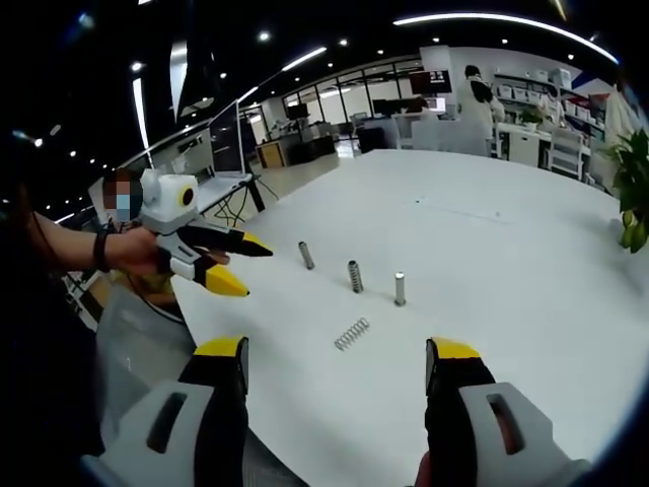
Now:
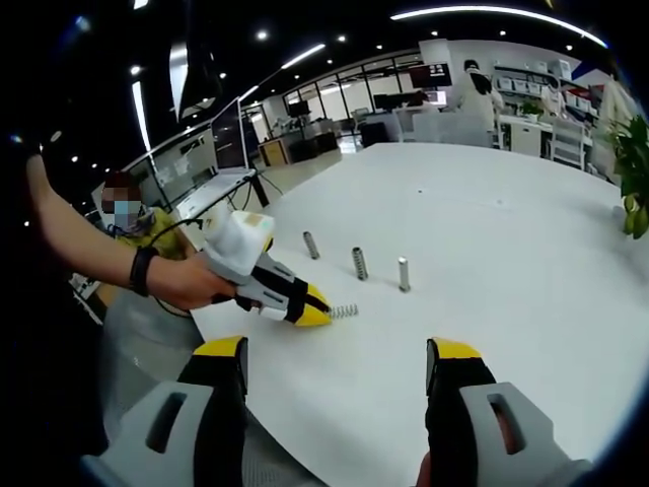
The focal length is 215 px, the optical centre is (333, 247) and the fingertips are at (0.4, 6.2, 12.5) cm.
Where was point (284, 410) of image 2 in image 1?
[281, 417]
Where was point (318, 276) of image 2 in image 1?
[313, 287]
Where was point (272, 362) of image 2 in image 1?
[269, 370]
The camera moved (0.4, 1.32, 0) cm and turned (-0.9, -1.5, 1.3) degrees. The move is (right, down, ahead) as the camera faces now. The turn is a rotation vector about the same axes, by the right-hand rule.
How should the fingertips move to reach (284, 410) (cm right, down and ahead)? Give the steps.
Same point in image 1: (281, 417)
Lens distortion: too large to triangulate
Depth ≈ 19.7 cm
Right of the camera ≈ -5.9 cm
Down from the camera ≈ 19.3 cm
From the fingertips = (right, down, depth) - fingertips = (-5.9, 19.3, 19.7) - (0.4, 6.2, 12.5) = (-6.3, 13.1, 7.2) cm
Would the fingertips close on that exact spot? no
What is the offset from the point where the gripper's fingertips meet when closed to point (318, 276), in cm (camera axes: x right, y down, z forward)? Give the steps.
Same point in image 1: (313, 287)
Lens distortion: small
With the camera's turn undone = (313, 287) rotated by (0.9, 1.5, -1.3) degrees = (320, 284)
Disparity in y = 284 - 276 = 8 px, too small to triangulate
Depth ≈ 37.6 cm
Right of the camera = (x - centre x) × depth / focal length = (318 - 333) × 37.6 / 215 = -2.6 cm
Down from the camera = (y - centre y) × depth / focal length = (276 - 247) × 37.6 / 215 = 5.1 cm
From the fingertips = (right, down, depth) - fingertips = (-2.6, 5.1, 37.6) - (0.4, 6.2, 12.5) = (-3.0, -1.1, 25.1) cm
Would the fingertips close on that exact spot? no
